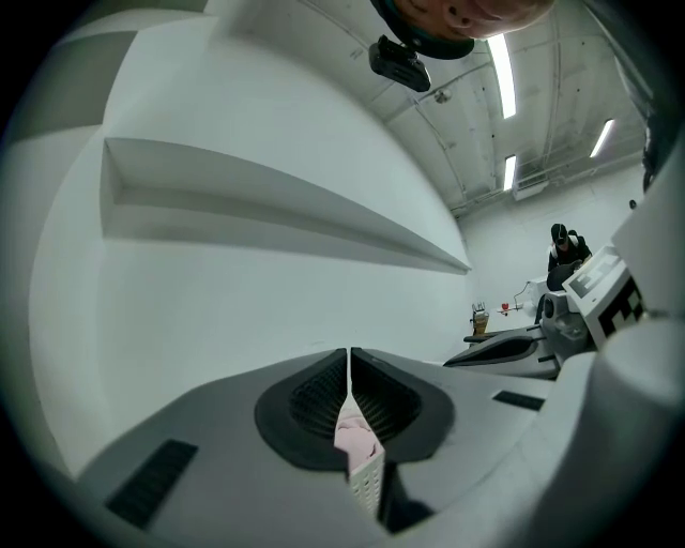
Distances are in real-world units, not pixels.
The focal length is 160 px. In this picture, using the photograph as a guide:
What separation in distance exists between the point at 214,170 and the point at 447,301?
6.650 feet

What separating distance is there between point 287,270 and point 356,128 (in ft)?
3.04

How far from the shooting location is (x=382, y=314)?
2.353 feet

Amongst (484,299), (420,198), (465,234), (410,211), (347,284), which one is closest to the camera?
(347,284)

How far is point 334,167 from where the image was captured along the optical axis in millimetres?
485

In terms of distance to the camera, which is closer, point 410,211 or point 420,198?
point 410,211

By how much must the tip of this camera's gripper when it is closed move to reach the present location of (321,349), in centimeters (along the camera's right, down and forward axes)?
(-7.8, 18.3, 35.6)

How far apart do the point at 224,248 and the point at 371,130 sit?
1.30 m

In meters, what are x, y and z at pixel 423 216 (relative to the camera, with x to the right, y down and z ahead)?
(0.581, -0.414, 1.084)

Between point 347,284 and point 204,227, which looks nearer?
point 204,227

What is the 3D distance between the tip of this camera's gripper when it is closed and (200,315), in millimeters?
371

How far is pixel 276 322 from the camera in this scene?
0.40m

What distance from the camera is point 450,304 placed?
1638 millimetres

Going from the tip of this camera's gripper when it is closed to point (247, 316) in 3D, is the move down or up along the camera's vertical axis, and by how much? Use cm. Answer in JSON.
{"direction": "down", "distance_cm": 5.3}

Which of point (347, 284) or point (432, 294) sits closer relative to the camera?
point (347, 284)

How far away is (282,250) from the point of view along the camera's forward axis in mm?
462

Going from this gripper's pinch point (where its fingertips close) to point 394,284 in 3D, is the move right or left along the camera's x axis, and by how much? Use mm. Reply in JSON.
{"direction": "right", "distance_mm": 263}

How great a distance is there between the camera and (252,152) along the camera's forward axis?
28.6cm

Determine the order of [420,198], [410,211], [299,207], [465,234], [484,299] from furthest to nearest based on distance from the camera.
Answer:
1. [465,234]
2. [484,299]
3. [420,198]
4. [410,211]
5. [299,207]

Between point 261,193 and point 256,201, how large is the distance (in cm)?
4.4

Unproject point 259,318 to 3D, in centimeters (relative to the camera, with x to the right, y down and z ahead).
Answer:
(-21.4, 11.6, 37.3)

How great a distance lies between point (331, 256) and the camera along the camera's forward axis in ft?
1.94

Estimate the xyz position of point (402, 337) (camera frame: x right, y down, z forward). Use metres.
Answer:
(0.310, 0.344, 0.792)

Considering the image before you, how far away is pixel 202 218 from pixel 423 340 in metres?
1.23

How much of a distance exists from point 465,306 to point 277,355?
3049 millimetres

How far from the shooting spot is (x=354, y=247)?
2.285ft

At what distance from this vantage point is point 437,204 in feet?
6.12
